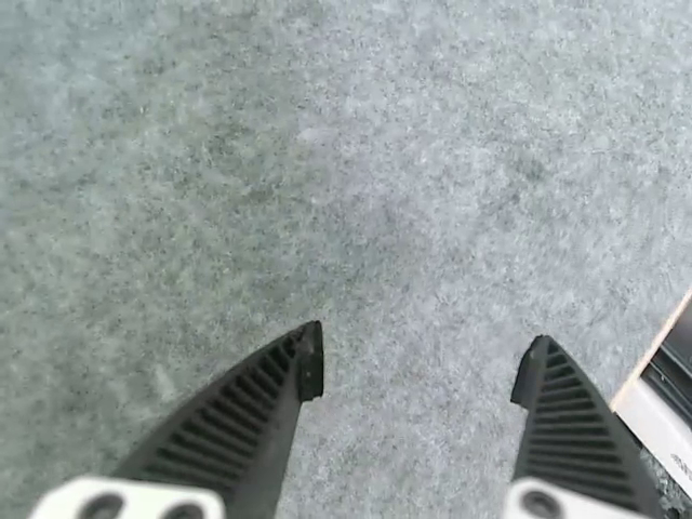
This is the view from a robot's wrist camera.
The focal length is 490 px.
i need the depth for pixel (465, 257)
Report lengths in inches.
About 8.1 in

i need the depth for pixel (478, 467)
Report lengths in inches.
About 7.5 in

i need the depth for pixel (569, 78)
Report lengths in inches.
About 9.5 in

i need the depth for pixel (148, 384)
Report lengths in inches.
About 6.4 in

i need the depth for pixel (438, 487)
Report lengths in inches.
About 7.2 in

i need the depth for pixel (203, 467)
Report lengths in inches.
About 3.2 in

